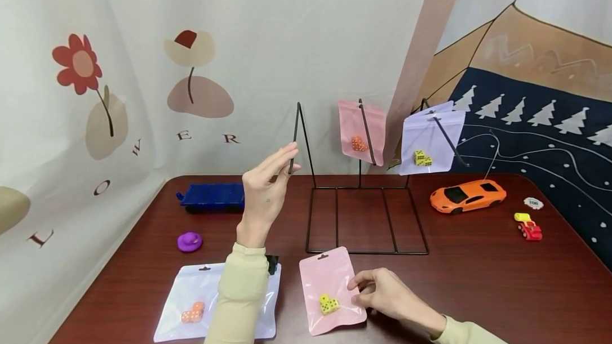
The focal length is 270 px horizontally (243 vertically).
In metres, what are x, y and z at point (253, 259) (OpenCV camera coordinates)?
(-0.074, 0.136, 0.379)

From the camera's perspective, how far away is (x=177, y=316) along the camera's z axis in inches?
18.57

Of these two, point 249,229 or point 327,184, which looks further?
point 327,184

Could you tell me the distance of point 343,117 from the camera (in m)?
0.529

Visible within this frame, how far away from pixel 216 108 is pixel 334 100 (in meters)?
0.265

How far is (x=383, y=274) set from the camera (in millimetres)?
421

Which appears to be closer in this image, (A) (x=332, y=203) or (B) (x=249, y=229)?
(B) (x=249, y=229)

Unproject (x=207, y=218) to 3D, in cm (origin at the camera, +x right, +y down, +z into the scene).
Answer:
(-23.7, 12.6, 65.8)

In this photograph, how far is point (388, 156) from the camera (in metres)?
0.692

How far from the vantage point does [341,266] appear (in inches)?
19.68

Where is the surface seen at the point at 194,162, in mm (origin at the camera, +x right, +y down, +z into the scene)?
(-306, -29, 749)

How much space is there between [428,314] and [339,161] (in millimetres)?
435

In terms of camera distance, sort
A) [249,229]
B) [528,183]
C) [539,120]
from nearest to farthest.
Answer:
1. [249,229]
2. [539,120]
3. [528,183]

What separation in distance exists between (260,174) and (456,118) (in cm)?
34.7

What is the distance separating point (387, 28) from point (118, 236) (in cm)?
71.8

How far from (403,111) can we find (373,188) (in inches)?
9.00

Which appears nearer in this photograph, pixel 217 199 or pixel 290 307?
pixel 290 307

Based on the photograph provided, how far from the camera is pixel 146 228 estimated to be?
0.638 meters

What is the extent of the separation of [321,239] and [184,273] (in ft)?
0.929

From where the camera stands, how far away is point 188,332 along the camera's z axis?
45.4 cm

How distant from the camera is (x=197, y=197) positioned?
66.1cm

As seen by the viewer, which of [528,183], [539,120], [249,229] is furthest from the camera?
[528,183]

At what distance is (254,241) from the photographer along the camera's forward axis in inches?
15.23
